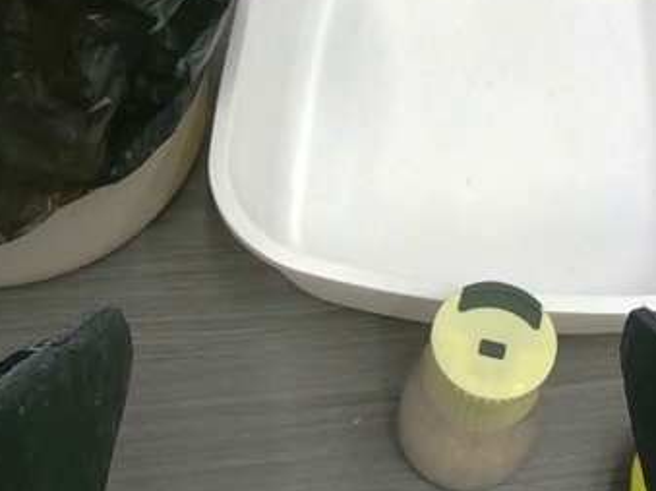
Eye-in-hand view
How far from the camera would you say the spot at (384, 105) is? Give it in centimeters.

about 48.7 centimeters

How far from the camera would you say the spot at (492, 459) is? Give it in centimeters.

about 34.7 centimeters

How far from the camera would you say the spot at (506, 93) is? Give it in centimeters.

about 49.0 centimeters

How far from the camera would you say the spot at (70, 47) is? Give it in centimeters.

about 29.6 centimeters

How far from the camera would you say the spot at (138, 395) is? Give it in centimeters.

about 40.8 centimeters

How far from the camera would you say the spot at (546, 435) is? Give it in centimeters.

about 39.1 centimeters

